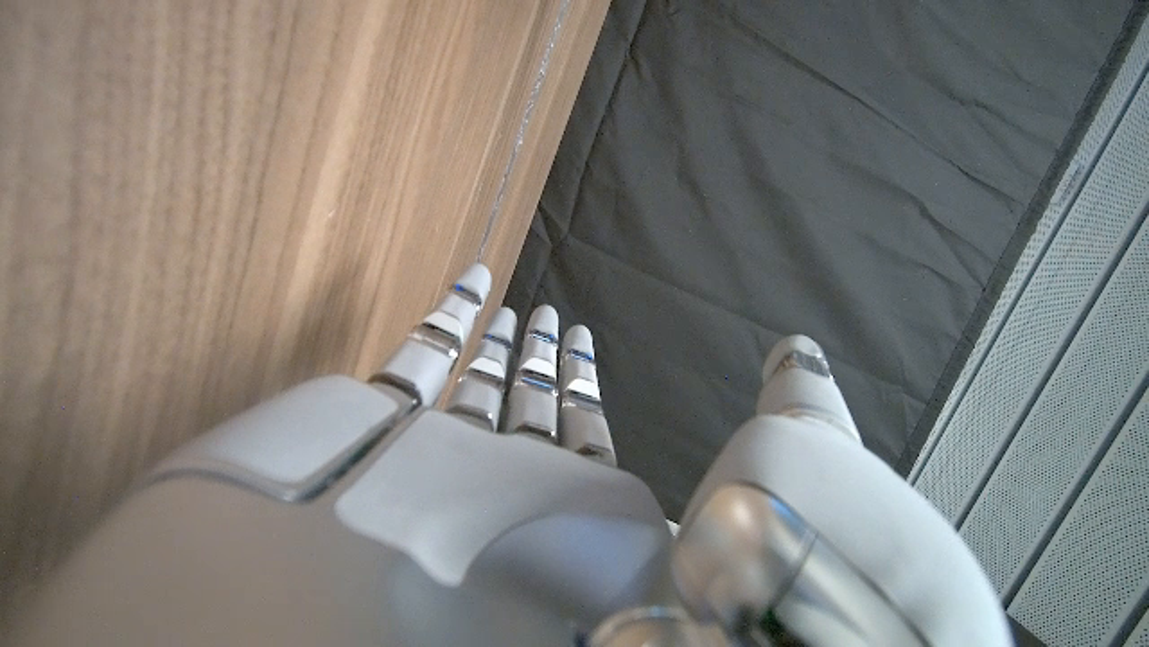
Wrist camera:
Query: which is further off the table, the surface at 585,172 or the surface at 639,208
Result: the surface at 639,208
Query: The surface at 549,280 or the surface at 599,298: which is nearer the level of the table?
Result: the surface at 549,280
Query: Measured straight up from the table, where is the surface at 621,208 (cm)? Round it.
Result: about 13 cm
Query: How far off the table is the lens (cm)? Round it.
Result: about 10 cm
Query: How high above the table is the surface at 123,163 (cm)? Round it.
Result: about 0 cm
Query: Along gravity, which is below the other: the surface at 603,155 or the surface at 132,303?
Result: the surface at 132,303
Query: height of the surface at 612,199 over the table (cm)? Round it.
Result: about 11 cm
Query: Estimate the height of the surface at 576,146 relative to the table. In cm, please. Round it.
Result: about 2 cm
